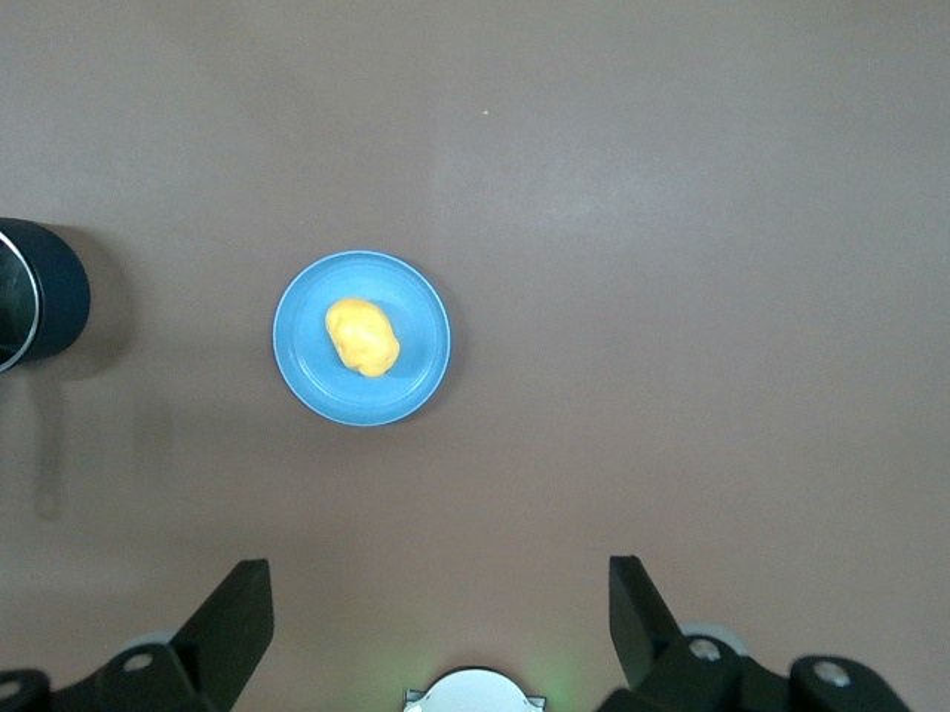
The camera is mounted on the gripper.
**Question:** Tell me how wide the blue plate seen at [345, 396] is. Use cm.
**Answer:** about 19.9 centimetres

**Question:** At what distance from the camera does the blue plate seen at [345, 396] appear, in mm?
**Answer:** about 664 millimetres

